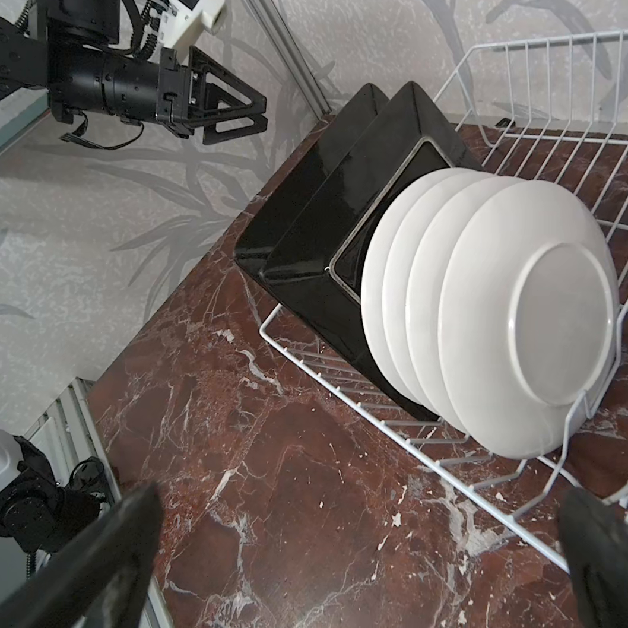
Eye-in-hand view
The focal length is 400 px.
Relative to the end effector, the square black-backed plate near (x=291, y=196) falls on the left.
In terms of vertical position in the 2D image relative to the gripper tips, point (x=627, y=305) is further up.
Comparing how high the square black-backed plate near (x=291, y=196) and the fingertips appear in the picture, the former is higher.
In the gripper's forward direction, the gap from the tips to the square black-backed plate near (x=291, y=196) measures 11.2 inches.
